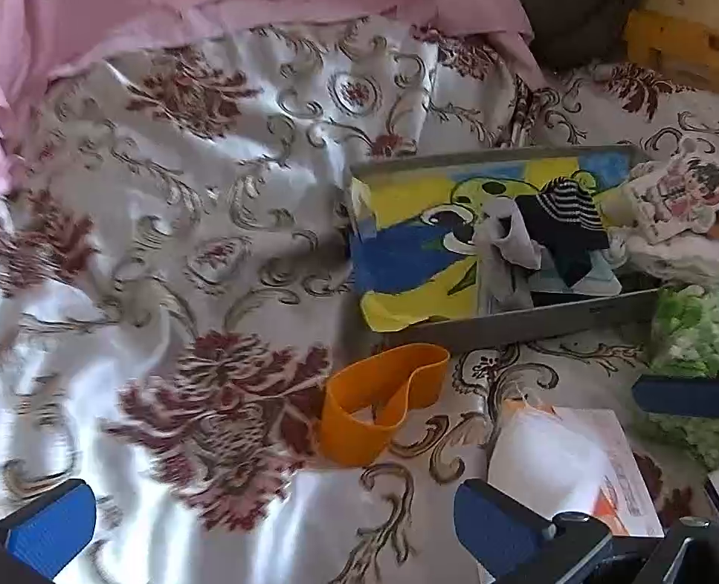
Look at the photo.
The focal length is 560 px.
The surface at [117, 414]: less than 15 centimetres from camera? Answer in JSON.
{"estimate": false}

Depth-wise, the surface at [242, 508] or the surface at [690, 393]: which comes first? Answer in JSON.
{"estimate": "surface at [690, 393]"}

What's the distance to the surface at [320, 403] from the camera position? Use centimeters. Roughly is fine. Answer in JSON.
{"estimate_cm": 35}

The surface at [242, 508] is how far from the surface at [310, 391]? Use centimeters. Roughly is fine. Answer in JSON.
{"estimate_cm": 9}

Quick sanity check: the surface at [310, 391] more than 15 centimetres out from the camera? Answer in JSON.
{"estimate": true}

